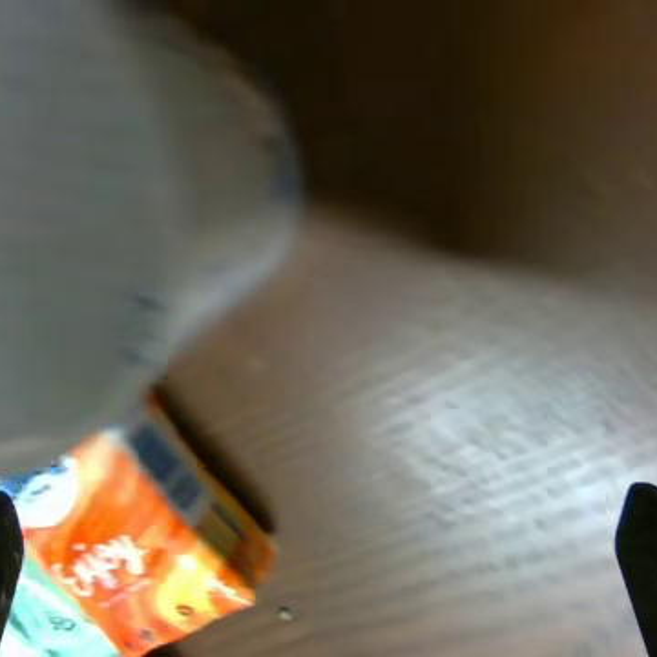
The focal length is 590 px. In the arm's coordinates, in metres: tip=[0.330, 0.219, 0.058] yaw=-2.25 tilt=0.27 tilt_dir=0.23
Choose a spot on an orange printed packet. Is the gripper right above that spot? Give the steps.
Orange printed packet: at (145, 539)
Where the gripper would land: (364, 389)
Error right in the picture ~ -0.053 m
Error up in the picture ~ -0.035 m
Picture right, in the arm's axes = (cos(yaw), sin(yaw)) = (cos(-2.25), sin(-2.25)) = (-0.628, -0.778)
Picture up, in the arm's axes = (-sin(yaw), cos(yaw)) = (0.778, -0.628)
Move = error right * picture right + error up * picture up = -0.053 * (-0.628, -0.778) + (-0.035) * (0.778, -0.628) = (0.006, 0.063) m
New position = tip + move = (0.330, 0.219) + (0.006, 0.063) = (0.336, 0.282) m
Length of the move = sqrt(0.006**2 + 0.063**2) = 0.063 m
Lined up (within 0.02 m)? 0.063 >= 0.02, so no
